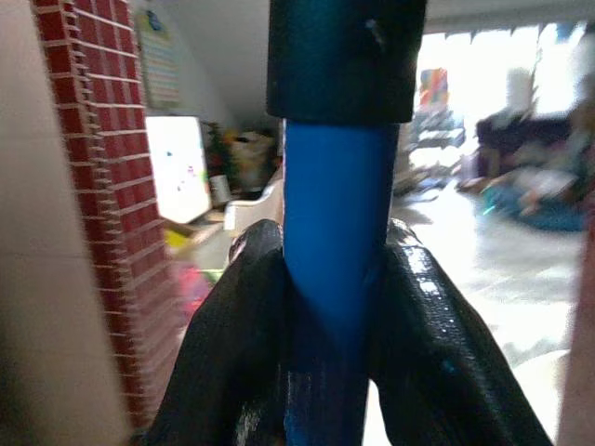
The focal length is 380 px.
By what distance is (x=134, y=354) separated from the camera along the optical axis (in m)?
0.79

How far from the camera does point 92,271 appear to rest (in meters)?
0.75

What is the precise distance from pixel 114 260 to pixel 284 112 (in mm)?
766

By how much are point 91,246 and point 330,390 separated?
0.77 meters

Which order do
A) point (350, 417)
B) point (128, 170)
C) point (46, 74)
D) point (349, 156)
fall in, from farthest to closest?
1. point (128, 170)
2. point (46, 74)
3. point (350, 417)
4. point (349, 156)

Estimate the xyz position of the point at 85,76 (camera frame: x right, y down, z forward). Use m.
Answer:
(-0.382, -0.251, 0.668)

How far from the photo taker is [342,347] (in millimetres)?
74

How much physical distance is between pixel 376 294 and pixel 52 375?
1.05 metres

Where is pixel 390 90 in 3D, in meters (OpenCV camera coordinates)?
(0.014, -0.019, 0.058)

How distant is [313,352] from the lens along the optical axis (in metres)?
0.07

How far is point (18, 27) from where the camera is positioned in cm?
63.7

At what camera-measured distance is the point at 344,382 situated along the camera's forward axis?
0.08m

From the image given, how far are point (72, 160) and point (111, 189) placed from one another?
0.08 meters

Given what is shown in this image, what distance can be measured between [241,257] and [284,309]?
15 millimetres

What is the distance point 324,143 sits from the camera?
0.06 m

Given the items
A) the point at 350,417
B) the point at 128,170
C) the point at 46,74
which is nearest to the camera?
the point at 350,417

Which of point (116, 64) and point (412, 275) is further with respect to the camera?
point (116, 64)

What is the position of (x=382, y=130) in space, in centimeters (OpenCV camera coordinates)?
(1.3, -1.4, 6.0)

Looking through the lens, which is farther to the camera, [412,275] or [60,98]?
[60,98]

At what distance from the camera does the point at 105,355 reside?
806mm

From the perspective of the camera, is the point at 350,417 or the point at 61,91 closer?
the point at 350,417

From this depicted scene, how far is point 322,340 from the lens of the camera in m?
0.07

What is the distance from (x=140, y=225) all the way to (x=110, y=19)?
41.0 centimetres
